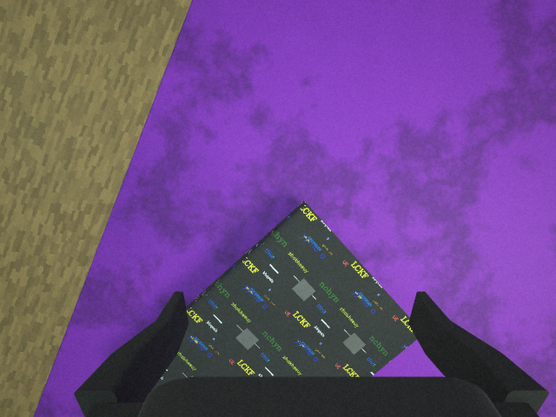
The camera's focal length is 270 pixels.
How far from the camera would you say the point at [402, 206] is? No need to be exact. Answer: 0.23 m
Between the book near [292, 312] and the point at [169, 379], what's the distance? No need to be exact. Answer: 0.11 m
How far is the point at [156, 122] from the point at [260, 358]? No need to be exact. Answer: 0.20 m
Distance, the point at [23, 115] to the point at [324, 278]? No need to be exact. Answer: 1.07 m
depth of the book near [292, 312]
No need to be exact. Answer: 0.21 m
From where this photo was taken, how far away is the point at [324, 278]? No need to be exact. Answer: 0.21 m
